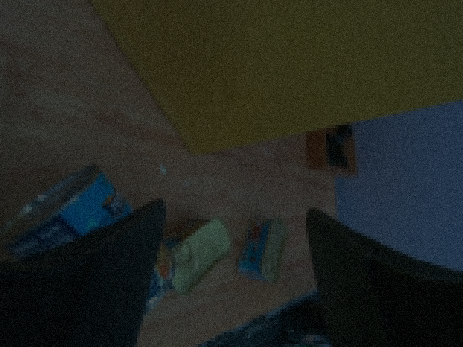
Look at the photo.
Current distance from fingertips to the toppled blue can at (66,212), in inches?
4.6 inches.
